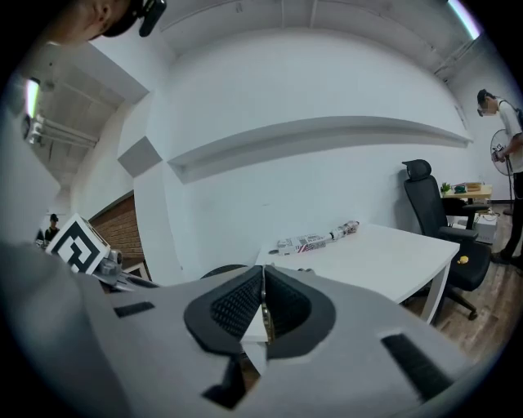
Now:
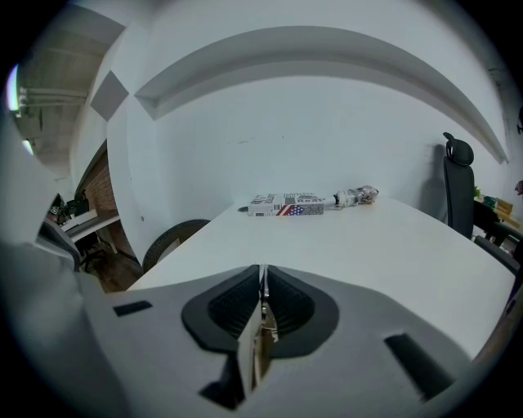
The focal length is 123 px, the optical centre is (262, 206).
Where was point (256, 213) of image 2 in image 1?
[284, 253]
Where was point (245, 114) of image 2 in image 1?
[263, 186]
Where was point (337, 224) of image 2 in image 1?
[335, 250]
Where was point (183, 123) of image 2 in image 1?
[213, 190]
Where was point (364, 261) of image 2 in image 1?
[352, 264]
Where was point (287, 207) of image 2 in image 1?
[303, 246]
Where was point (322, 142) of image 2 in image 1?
[316, 199]
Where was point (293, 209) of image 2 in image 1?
[307, 247]
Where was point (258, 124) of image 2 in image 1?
[273, 192]
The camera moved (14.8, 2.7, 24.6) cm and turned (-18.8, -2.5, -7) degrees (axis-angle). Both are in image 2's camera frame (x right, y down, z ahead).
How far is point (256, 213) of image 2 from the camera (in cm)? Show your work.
In image 1: (284, 253)
Lens distortion: small
Corrected for the turn = (284, 253) rotated by (18.8, 2.5, 7) degrees = (285, 213)
Shift in x = 285 - 256 = 29 px
Pixels from centre = 285 - 262 = 23 px
Depth = (focal length × move right - pixels from centre × move ahead) / shift = (123 × 14.8 - 23 × 24.6) / 29 = (1820.4 - 565.8) / 29 = 1254.6 / 29 = 43.3 cm
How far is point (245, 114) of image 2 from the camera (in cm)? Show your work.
In image 1: (263, 186)
Lens distortion: too large to triangulate
Estimated depth ≈ 47.4 cm
